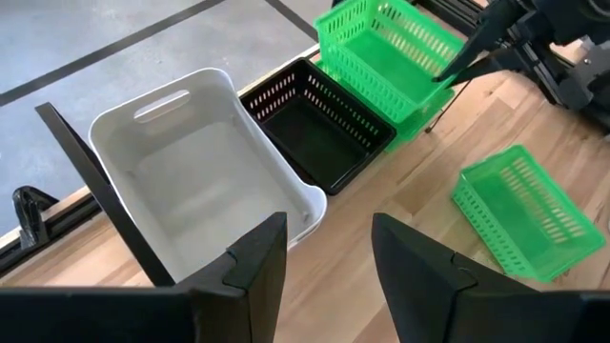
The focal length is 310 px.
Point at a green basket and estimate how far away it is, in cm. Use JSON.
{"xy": [538, 233], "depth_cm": 42.0}
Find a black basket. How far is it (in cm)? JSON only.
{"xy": [329, 134], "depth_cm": 45.2}
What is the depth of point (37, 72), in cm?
151.8
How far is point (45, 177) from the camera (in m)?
1.276
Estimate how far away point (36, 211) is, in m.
0.364
